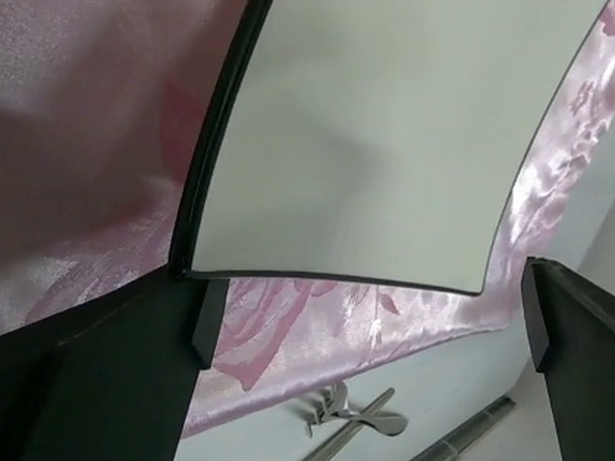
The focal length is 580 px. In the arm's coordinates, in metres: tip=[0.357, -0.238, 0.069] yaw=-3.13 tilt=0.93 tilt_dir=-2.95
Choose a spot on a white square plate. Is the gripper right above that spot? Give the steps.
White square plate: at (395, 66)
Where the gripper would land: (278, 211)
Offset right in the image ≈ 0.063 m
Offset up in the image ≈ 0.016 m
Image right, in the arm's axes = (cos(yaw), sin(yaw)) = (cos(-3.13), sin(-3.13)) = (-1.000, -0.012)
Image up, in the arm's axes = (-sin(yaw), cos(yaw)) = (0.012, -1.000)
Move = offset right · image right + offset up · image up = 0.063 · (-1.000, -0.012) + 0.016 · (0.012, -1.000) = (-0.063, -0.017) m
New position = tip + move = (0.357, -0.238) + (-0.063, -0.017) = (0.294, -0.255) m
Length of the move = √((-0.063)² + (-0.017)²) = 0.065 m
Lined up (within 0.02 m)? 0.065 ≥ 0.02, so no
